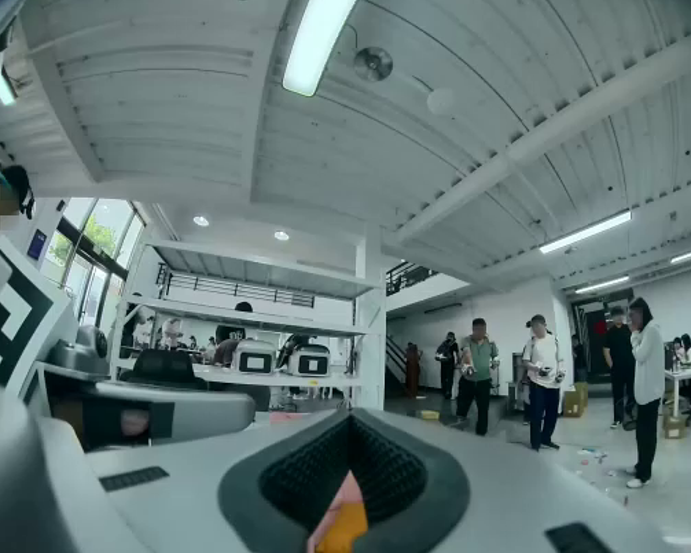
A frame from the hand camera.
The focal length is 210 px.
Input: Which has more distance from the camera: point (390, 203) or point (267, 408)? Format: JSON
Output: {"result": "point (390, 203)"}
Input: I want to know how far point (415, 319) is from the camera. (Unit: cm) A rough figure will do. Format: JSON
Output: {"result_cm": 565}
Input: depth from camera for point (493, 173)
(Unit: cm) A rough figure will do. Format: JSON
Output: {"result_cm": 161}
